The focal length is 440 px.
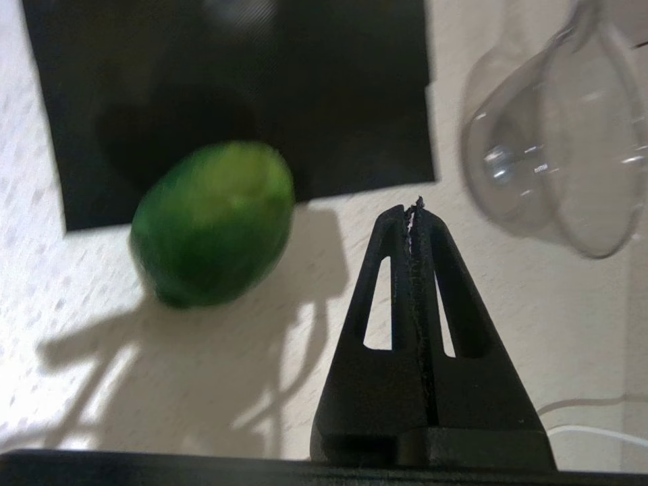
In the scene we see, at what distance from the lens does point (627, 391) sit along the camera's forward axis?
50.8cm

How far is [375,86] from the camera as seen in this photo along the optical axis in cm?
30.3

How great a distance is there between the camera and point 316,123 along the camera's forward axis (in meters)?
0.278

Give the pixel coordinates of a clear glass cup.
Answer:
(560, 156)

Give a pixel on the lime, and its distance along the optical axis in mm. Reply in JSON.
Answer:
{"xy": [213, 222], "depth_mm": 183}

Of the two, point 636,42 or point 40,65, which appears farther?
point 636,42

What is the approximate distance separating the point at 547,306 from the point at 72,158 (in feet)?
1.346

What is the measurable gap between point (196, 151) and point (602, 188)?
0.324 m

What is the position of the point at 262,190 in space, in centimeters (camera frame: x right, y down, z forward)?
(-2.6, -2.3, 19.3)

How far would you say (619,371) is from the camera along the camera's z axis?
1.648 feet

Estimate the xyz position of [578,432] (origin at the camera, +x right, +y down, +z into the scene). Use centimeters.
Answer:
(28.0, 20.9, 45.1)

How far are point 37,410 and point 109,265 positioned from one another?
70 mm

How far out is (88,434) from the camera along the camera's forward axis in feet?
0.706

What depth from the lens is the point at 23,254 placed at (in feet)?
0.665

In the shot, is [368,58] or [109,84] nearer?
[109,84]

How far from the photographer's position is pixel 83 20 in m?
0.214

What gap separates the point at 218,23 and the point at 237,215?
0.127 m

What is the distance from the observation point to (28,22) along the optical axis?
20.3cm

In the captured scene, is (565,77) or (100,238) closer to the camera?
(100,238)
